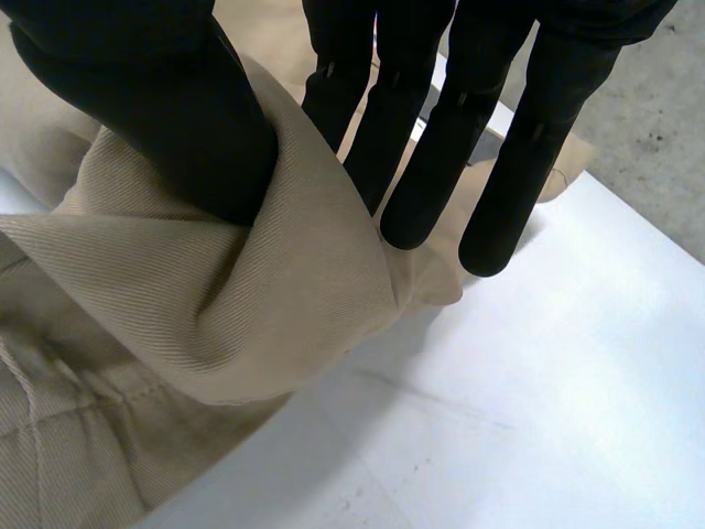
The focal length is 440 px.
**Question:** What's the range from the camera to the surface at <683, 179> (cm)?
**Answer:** Looks like 51.1 cm.

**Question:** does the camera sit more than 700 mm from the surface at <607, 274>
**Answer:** no

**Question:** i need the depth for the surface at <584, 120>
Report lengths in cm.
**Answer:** Estimated at 55.9 cm.

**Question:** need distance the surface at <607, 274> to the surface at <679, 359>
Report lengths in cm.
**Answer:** Roughly 8.0 cm.

